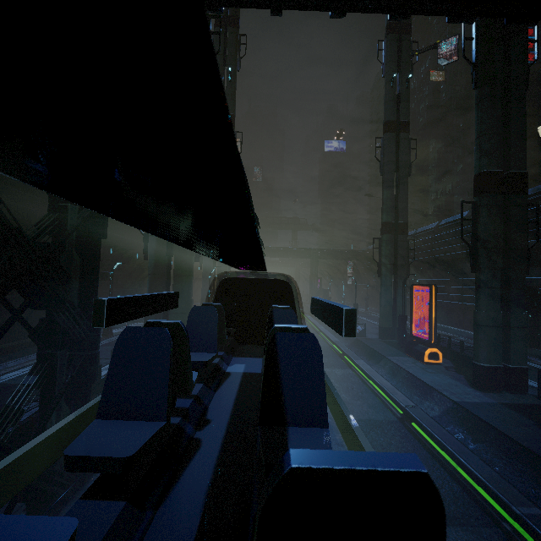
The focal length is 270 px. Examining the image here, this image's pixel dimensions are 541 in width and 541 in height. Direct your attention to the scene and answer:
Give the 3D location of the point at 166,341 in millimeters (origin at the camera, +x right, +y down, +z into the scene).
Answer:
(-833, 563, 2158)

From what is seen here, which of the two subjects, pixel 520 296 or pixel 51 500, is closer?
pixel 51 500

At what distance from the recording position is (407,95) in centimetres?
2391

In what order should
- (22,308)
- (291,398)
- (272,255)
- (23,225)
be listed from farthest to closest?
(272,255)
(23,225)
(22,308)
(291,398)

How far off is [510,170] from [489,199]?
1.78 metres

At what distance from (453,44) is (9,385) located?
80010 millimetres

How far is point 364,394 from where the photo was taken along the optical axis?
14266 millimetres

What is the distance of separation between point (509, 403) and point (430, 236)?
3290 centimetres

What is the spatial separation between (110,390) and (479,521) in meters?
9.50

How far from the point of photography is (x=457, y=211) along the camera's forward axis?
5369 cm

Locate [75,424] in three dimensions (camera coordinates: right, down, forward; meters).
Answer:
(-1.50, 1.19, 2.09)

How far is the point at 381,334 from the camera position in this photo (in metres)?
23.0

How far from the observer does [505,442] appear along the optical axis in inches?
341

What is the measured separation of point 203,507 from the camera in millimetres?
1839

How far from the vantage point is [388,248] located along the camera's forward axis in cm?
2330

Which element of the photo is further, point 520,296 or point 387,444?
point 520,296

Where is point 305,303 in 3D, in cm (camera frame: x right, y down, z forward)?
(801, 762, 6175)

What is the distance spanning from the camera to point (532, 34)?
115 ft

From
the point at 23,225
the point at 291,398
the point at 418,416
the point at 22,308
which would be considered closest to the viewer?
the point at 291,398

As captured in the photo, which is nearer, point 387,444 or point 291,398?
point 291,398

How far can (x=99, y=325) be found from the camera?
238 centimetres

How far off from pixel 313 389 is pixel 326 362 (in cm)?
1913

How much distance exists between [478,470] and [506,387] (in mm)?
7070
